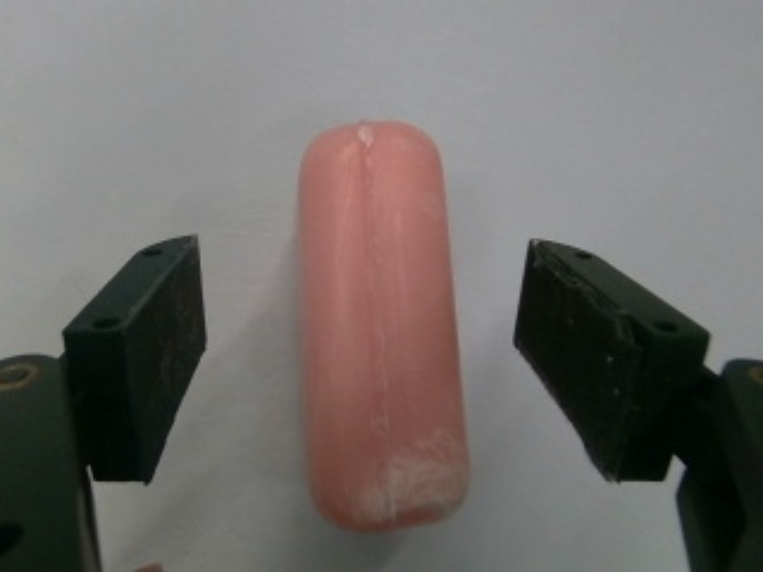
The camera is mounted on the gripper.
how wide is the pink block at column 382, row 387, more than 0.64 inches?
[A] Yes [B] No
[A] Yes
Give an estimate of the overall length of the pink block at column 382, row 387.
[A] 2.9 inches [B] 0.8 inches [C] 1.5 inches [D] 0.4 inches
[A] 2.9 inches
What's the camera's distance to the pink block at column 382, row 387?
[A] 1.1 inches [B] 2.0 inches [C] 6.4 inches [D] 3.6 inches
[D] 3.6 inches
